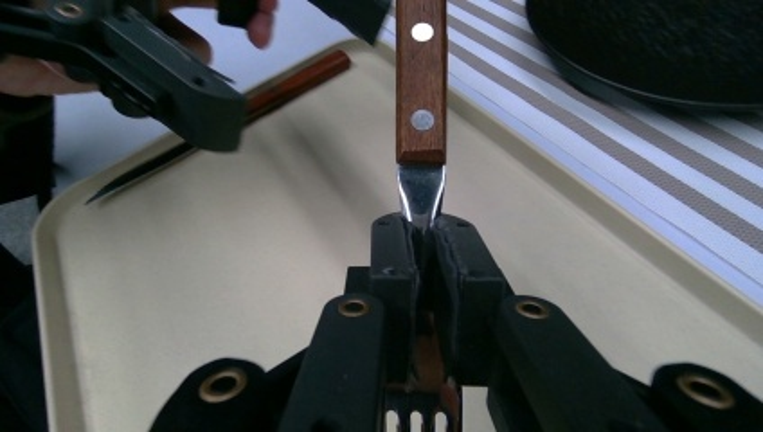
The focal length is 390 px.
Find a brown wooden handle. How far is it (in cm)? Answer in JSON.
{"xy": [421, 56], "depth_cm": 8.9}
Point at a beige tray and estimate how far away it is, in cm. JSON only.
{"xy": [191, 267], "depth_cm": 22.1}
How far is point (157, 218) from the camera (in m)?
0.246
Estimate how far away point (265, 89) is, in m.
0.283
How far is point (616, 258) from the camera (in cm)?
18.1
